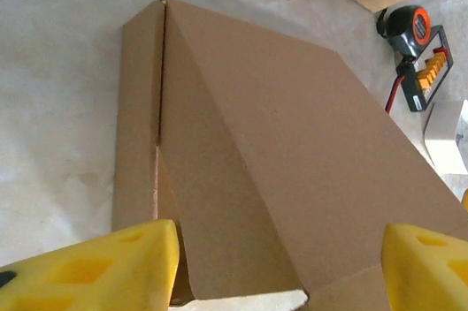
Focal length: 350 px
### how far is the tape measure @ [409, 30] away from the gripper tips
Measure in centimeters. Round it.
37 cm.

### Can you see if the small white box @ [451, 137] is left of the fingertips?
No.

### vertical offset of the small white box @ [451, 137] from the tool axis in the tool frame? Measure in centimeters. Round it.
Down 16 cm.

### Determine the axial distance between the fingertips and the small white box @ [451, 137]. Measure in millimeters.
329 mm.

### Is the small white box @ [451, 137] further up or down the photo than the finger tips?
Up.

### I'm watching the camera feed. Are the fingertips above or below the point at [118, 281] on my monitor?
Above.

